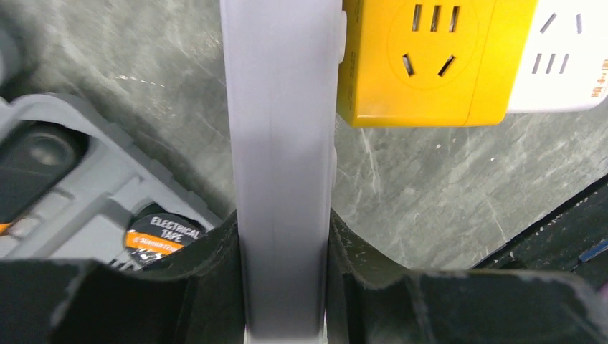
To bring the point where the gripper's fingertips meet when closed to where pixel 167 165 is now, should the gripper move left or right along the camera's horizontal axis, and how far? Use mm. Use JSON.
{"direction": "left", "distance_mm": 70}

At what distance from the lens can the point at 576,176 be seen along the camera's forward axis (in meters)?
0.23

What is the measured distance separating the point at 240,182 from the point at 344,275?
41mm

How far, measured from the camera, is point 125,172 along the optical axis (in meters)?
0.16

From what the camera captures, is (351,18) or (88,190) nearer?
(351,18)

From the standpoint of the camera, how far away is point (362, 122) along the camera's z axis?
4.27 inches

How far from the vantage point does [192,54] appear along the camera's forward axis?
0.15 m

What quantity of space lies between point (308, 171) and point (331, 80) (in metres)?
0.03

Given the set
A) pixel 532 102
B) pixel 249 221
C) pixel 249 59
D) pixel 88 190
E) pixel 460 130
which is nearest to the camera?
pixel 249 59

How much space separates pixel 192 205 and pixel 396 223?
0.14m

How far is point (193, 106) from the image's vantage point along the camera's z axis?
161 mm

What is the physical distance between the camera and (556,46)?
11.7 cm

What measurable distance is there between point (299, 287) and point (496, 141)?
0.567 ft

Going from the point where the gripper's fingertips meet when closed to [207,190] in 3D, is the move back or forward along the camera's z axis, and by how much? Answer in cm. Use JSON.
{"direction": "forward", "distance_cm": 3.4}

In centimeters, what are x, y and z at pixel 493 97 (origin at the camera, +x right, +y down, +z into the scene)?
(6.8, -2.7, 10.9)

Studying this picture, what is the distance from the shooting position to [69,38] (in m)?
0.14

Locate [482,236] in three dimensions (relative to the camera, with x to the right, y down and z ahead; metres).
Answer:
(0.140, 0.049, 0.240)

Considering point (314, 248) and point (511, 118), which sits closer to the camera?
point (314, 248)

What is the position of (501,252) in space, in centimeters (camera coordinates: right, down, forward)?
(16.3, 6.5, 25.2)

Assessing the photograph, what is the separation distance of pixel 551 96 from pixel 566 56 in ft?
0.05

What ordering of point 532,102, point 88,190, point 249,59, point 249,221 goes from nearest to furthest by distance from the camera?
point 249,59 → point 249,221 → point 532,102 → point 88,190

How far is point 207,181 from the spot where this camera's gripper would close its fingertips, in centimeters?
6.0

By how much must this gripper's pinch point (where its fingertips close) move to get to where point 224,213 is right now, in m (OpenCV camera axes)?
(-0.043, 0.007, 0.043)

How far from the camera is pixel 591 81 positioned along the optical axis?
0.412ft

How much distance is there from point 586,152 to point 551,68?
0.15 meters

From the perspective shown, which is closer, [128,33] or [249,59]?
[249,59]

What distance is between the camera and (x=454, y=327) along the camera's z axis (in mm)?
31
